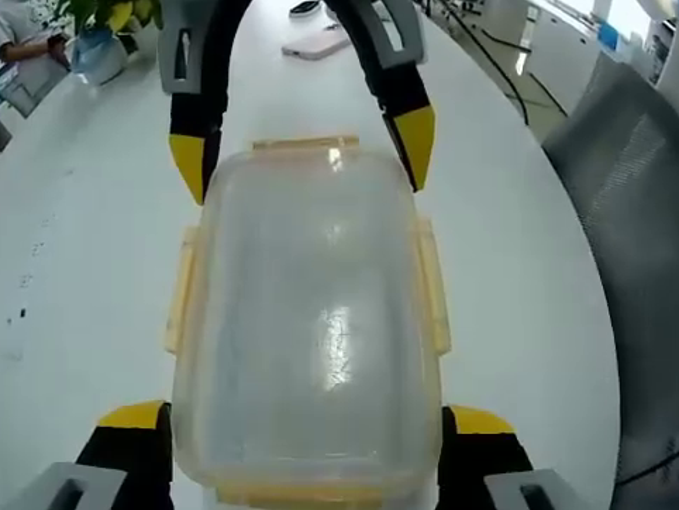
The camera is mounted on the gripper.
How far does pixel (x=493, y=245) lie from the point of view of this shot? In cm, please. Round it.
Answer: 22 centimeters
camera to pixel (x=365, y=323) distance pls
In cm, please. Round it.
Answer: 15 centimeters
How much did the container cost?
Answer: The photo doesn't show what the container cost.
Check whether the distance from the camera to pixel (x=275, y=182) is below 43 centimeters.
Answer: yes
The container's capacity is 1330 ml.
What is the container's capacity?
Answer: The container's capacity is 1330 ml.
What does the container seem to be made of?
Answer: Translucent plastic
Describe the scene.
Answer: A clear plastic container with yellowish side clips sits on a white table, surrounded by black, grey and yellow gripper fingers. A leafy plant and a pink, phone-like object are further back on the table. A grey mesh chair back is on the right, with part of a room behind it.
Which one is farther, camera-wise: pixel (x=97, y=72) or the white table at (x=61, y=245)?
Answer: pixel (x=97, y=72)
